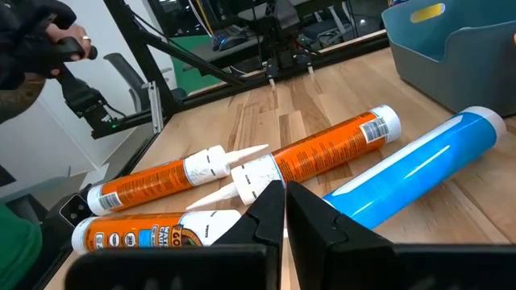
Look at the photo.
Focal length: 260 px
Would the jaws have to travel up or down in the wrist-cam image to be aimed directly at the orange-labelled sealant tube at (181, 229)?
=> down
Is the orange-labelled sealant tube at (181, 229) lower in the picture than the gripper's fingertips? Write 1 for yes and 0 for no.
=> 1
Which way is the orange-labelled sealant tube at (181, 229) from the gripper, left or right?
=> left
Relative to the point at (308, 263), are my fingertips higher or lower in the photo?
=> higher
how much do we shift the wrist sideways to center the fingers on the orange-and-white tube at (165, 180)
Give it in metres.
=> 0.157 left
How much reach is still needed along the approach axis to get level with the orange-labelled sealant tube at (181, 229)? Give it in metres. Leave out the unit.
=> 0.130
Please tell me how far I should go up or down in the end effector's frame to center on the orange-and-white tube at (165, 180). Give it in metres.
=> 0.132 down
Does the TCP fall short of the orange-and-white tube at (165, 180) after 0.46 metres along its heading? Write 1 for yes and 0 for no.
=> 0
